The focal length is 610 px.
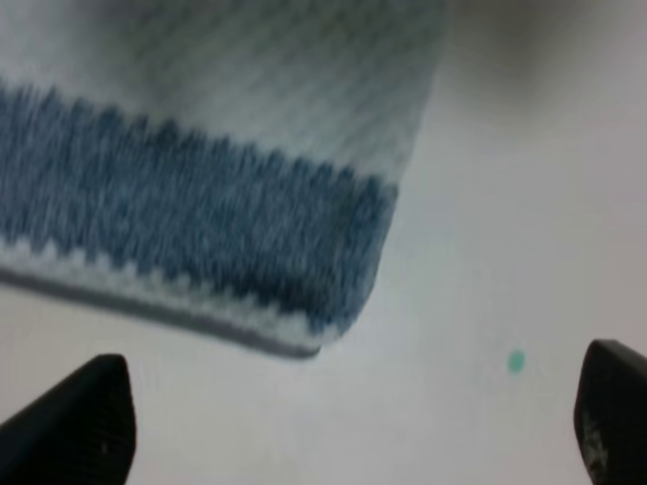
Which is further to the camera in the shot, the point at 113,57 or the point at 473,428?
the point at 473,428

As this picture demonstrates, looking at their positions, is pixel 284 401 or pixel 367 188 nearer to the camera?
pixel 367 188

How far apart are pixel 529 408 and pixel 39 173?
188 millimetres

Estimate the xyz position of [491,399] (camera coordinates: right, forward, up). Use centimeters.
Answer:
(6.2, 22.9, -5.9)

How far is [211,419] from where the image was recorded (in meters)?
0.229

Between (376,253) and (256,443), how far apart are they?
94mm

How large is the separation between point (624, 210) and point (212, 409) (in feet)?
0.521

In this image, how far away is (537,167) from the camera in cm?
19.8

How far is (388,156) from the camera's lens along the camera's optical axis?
18.9cm

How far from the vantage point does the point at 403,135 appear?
7.43 inches

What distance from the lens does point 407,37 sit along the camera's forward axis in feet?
0.599

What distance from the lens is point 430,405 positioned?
0.229 m

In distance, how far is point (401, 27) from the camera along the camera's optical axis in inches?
7.14

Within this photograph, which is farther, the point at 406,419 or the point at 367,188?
the point at 406,419

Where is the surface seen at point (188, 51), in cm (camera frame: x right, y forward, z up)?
(-4.0, 18.2, 5.6)

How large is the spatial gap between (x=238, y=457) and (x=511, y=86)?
0.539 ft

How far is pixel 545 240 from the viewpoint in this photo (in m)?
0.206

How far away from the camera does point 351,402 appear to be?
22.8 centimetres

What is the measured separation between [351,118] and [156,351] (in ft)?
0.349

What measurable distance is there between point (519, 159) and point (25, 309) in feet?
0.563

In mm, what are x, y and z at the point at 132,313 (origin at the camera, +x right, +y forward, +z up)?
(-64, 207, -25)
